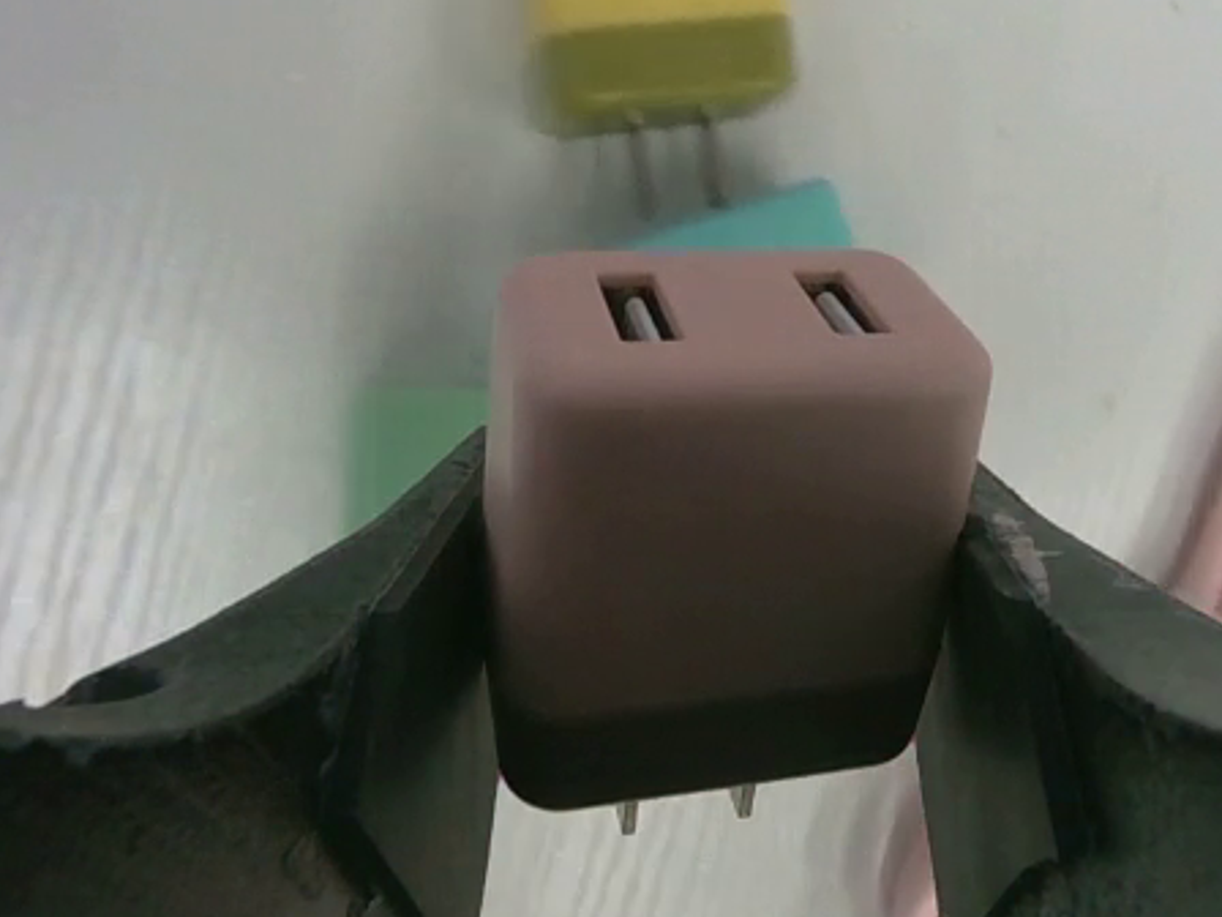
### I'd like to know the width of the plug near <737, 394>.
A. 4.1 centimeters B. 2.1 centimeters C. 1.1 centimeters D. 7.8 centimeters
A.

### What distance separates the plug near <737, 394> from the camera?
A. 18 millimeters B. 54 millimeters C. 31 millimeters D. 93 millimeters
D.

